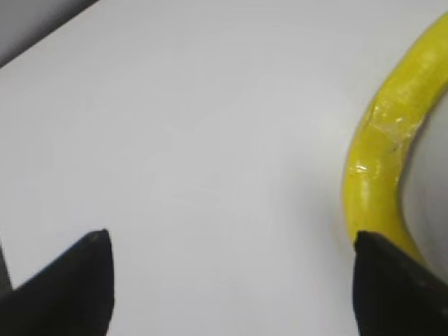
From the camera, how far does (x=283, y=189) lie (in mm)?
305

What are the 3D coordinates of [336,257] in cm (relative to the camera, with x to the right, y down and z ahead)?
(7.1, 5.6, 29.3)

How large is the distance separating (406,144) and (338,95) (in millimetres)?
56

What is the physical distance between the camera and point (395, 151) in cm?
25.8

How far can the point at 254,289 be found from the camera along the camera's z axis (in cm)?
31.0

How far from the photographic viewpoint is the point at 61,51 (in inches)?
14.34

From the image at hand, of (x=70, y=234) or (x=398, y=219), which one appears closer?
(x=398, y=219)

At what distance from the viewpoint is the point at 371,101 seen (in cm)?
26.8

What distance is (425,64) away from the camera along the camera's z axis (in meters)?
0.250

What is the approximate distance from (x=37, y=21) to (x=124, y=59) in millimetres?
85

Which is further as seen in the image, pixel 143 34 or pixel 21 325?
pixel 143 34

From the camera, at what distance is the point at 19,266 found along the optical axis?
371mm

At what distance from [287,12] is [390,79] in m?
0.088

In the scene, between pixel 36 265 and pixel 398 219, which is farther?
pixel 36 265

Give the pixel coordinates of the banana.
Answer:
(404, 124)

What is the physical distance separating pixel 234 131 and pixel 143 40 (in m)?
0.101

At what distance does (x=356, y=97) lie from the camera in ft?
0.956

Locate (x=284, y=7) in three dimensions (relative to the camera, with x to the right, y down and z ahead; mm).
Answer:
(41, -109, 307)
